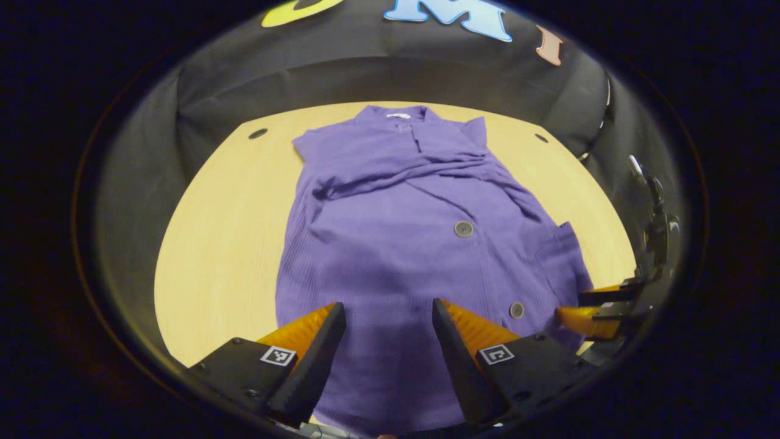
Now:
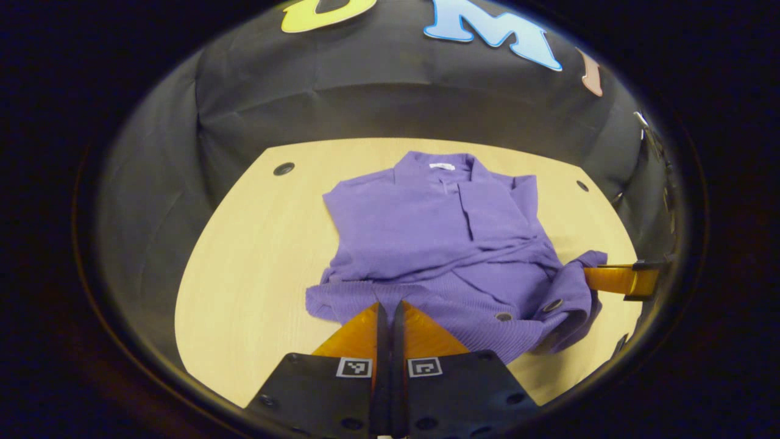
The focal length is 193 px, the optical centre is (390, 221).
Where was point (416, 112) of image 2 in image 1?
[375, 79]
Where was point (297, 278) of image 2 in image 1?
[267, 202]
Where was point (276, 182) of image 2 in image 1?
[250, 144]
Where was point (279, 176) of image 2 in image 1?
[253, 139]
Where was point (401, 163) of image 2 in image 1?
[361, 113]
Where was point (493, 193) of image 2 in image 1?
[443, 129]
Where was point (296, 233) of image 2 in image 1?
[268, 171]
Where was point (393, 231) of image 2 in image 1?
[350, 152]
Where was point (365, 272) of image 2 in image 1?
[325, 178]
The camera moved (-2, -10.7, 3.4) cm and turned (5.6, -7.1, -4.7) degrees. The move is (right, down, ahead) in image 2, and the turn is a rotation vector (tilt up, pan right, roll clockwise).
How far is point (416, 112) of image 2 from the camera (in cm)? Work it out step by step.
Match in image 1: (375, 79)
Lens distortion: too large to triangulate
Depth ≈ 45.0 cm
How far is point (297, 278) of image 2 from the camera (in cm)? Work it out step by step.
Match in image 1: (267, 202)
Lens distortion: too large to triangulate
Depth ≈ 22.8 cm
